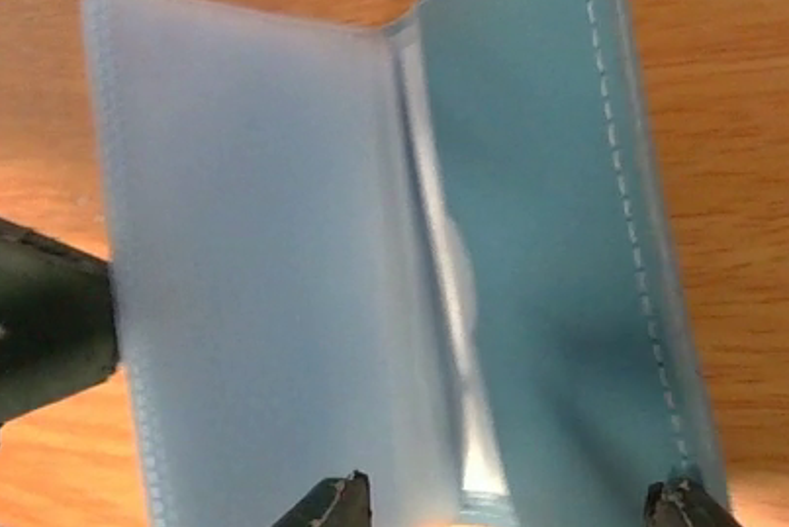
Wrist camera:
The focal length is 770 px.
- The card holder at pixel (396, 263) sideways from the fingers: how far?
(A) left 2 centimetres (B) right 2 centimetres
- (A)
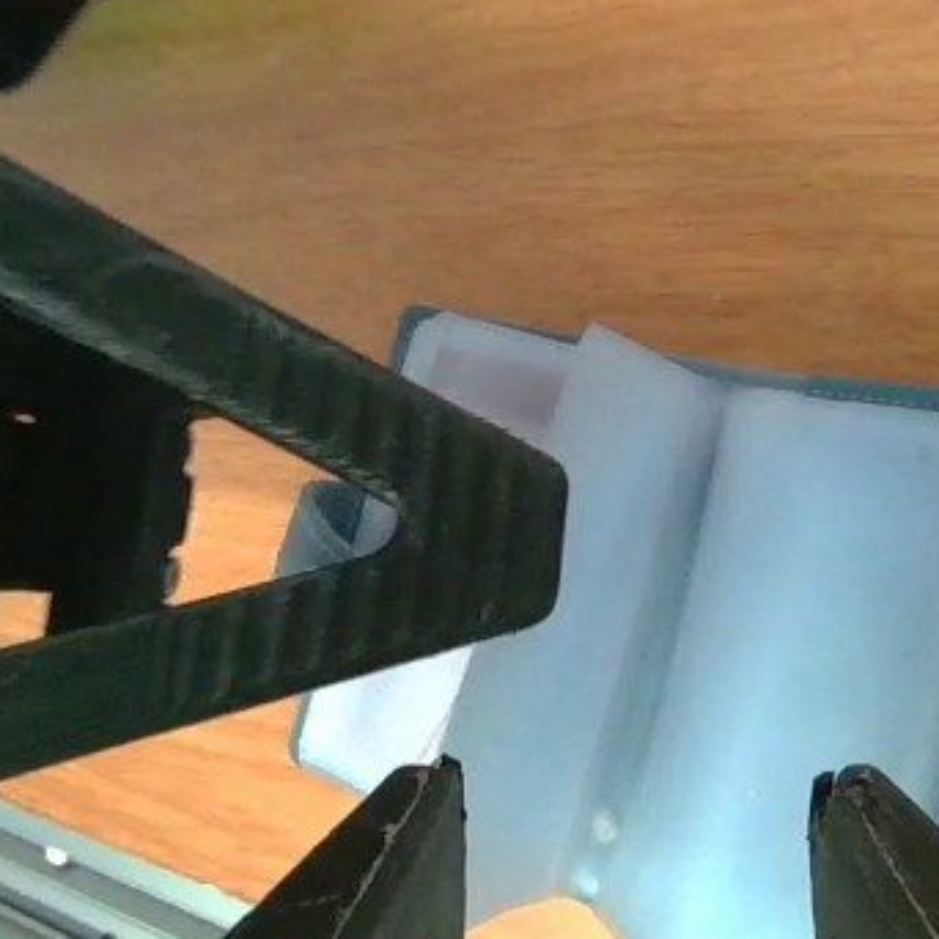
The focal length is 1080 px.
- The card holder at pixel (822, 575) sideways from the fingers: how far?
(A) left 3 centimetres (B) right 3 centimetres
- (B)
